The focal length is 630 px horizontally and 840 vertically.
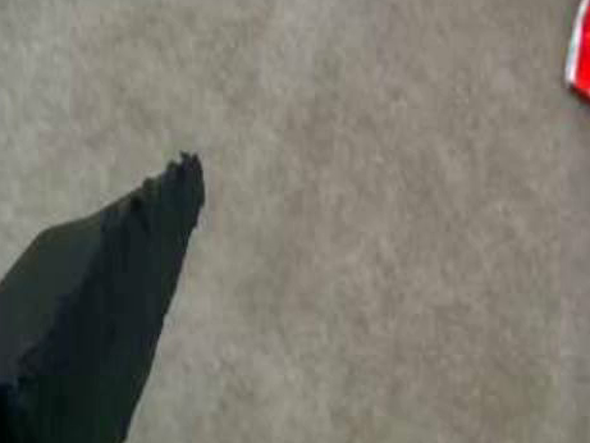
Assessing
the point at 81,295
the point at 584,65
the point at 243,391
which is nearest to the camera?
the point at 81,295

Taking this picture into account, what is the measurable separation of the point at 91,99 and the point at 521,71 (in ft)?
1.454

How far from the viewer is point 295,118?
516mm

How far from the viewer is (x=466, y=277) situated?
524 millimetres

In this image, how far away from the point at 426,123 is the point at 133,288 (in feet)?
1.644

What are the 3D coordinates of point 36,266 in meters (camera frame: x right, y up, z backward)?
(-0.035, -0.004, -0.093)

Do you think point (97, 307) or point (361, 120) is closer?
point (97, 307)

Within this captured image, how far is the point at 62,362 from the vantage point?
82 mm

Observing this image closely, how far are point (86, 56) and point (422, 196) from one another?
0.908 ft

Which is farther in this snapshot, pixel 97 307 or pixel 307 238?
pixel 307 238

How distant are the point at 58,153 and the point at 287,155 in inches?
6.32

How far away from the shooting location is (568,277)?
571mm

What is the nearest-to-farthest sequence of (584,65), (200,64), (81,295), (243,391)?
(81,295) → (243,391) → (200,64) → (584,65)

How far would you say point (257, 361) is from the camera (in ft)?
1.412

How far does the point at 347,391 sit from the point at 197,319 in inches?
4.32

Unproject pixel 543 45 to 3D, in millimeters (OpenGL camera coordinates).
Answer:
(292, 156, -691)

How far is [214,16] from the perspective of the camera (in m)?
0.524

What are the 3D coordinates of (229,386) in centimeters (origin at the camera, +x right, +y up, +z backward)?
(-4.0, -7.9, -41.8)

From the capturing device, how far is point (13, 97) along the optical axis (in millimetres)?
436

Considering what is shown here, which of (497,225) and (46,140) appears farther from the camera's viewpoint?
(497,225)

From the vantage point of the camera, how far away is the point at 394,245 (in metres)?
0.508

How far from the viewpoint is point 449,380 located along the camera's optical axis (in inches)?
18.93

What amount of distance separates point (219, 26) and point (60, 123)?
14.1cm
